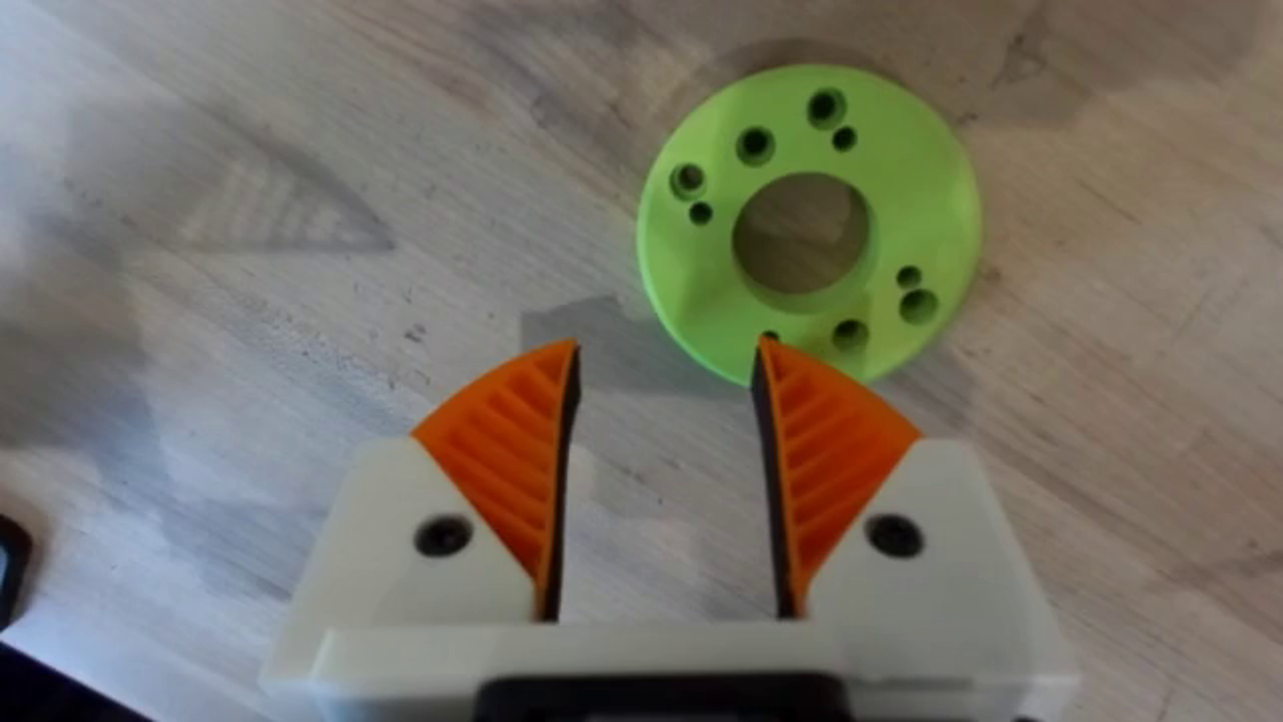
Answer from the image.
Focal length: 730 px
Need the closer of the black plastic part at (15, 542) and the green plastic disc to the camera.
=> The green plastic disc
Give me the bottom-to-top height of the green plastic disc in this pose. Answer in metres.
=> 0.022 metres
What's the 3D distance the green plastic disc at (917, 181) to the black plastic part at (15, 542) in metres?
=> 0.368 metres
